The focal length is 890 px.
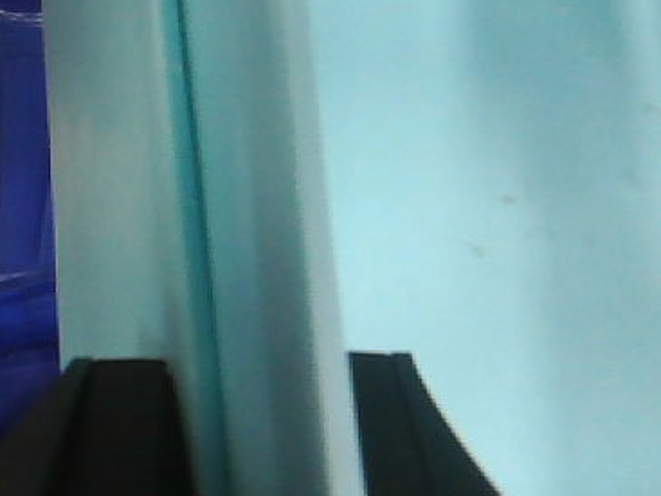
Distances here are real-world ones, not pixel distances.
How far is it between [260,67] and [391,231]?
0.127 m

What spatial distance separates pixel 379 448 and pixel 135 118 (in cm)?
5.7

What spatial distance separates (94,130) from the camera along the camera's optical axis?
0.151 m

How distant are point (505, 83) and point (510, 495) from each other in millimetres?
101

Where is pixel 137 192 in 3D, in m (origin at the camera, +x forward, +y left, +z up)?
(0.124, 0.027, 0.008)

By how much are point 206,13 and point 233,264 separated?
1.22 inches

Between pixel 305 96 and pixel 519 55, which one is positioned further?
pixel 519 55

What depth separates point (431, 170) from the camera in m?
0.223

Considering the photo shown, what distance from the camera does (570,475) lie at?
22.9 cm

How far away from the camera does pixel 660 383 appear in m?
0.253

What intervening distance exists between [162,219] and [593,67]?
178 millimetres

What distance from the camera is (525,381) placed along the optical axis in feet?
0.748

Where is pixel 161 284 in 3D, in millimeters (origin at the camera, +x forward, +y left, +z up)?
(115, 22, -5)

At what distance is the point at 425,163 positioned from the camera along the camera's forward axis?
0.728 ft

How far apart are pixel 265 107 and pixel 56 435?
0.131 ft

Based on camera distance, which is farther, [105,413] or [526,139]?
[526,139]

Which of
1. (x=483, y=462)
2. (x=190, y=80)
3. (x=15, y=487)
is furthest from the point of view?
(x=483, y=462)

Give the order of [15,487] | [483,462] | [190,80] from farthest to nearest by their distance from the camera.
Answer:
[483,462]
[190,80]
[15,487]

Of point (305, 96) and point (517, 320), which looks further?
point (517, 320)

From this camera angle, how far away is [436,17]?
230mm

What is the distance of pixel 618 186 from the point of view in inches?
10.10

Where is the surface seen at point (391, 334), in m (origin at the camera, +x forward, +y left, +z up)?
(0.212, -0.014, -0.020)

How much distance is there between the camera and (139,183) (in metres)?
0.123
